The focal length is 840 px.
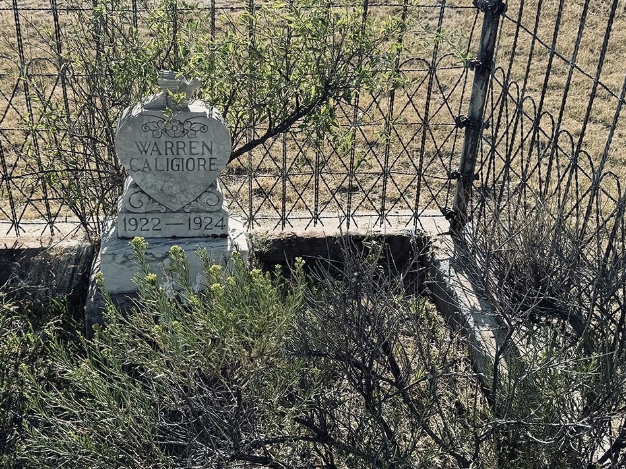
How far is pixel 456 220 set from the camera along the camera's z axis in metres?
5.12

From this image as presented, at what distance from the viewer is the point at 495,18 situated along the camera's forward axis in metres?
4.53

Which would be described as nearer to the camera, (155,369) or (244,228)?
(155,369)

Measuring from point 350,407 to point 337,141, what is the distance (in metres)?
1.99

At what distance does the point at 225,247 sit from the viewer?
427 centimetres

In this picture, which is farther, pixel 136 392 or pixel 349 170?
pixel 349 170

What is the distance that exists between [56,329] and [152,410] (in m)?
1.40

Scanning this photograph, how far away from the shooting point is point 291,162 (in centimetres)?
626

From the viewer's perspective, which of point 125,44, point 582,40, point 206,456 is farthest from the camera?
point 582,40

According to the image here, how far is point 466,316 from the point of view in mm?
4339

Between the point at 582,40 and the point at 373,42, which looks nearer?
the point at 373,42

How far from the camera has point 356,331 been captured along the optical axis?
288cm

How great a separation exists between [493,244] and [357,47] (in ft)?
4.24

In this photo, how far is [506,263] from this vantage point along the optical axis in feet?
12.3

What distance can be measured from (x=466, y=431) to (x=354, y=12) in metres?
2.37

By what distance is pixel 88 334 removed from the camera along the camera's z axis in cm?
415

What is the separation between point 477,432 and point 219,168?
6.46ft

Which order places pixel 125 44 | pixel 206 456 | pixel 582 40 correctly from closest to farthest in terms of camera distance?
pixel 206 456 < pixel 125 44 < pixel 582 40

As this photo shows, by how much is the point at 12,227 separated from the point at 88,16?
1311mm

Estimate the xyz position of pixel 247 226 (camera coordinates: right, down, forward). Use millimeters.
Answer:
(-384, -48, 4848)

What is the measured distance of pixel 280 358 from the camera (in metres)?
3.08

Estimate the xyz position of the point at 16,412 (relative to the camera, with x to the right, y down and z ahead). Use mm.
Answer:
(-1355, 816, 3752)

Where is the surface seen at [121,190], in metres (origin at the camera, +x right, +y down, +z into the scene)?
(-1.09, -0.25, 4.71)
